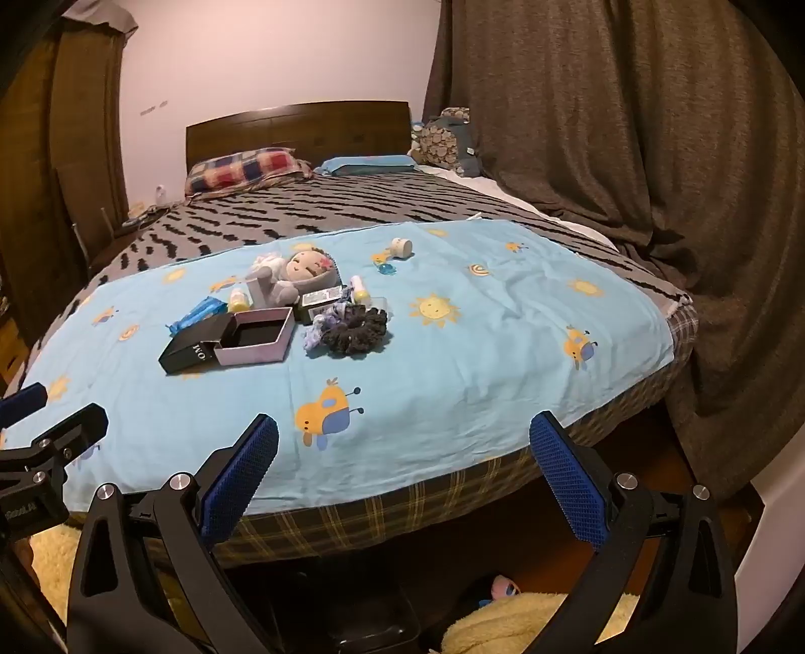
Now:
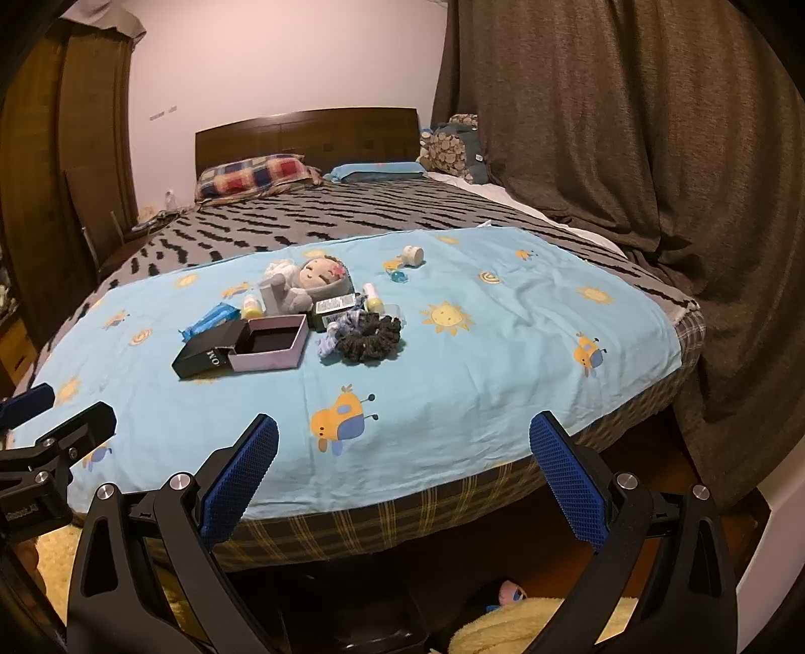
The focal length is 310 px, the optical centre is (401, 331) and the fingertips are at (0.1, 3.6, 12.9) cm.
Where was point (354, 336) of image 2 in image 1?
[340, 328]
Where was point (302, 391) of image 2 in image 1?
[287, 385]
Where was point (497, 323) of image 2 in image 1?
[486, 316]
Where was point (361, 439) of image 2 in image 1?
[347, 433]
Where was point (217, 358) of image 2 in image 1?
[203, 353]
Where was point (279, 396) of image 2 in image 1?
[265, 390]
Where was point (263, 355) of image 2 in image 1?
[249, 349]
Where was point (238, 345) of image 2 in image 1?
[224, 339]
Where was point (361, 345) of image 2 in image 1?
[347, 337]
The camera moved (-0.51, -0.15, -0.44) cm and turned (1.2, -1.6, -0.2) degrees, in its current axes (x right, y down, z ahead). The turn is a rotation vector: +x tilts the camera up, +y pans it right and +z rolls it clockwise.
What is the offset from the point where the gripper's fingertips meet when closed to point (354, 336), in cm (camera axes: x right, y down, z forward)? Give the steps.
Match in image 1: (340, 328)
Lens distortion: small
Corrected for the turn = (340, 328) rotated by (-1.2, 1.6, 0.2) degrees = (349, 334)
Disparity in x = 349 − 354 = -5 px, too small to triangulate
Depth by eye ≈ 31.4 cm
Right of the camera = (x − centre x) × depth ÷ focal length = (354 − 401) × 31.4 ÷ 310 = -4.8 cm
Down from the camera = (y − centre y) × depth ÷ focal length = (336 − 331) × 31.4 ÷ 310 = 0.5 cm
From the fingertips = (right, down, depth) − fingertips = (-4.8, 0.5, 31.4) − (0.1, 3.6, 12.9) = (-4.9, -3.1, 18.5) cm
If I closed now, would that point be between the fingertips? no
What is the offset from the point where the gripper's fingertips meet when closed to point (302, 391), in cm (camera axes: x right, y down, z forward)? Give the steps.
Match in image 1: (287, 385)
Lens distortion: small
Corrected for the turn = (287, 385) rotated by (-1.2, 1.6, 0.2) degrees = (296, 391)
Disparity in x = 296 − 302 = -6 px, too small to triangulate
Depth by eye ≈ 27.6 cm
Right of the camera ≈ -9.4 cm
Down from the camera ≈ 5.7 cm
From the fingertips = (right, down, depth) − fingertips = (-9.4, 5.7, 27.6) − (0.1, 3.6, 12.9) = (-9.5, 2.1, 14.7) cm
If I closed now, would that point be between the fingertips? no
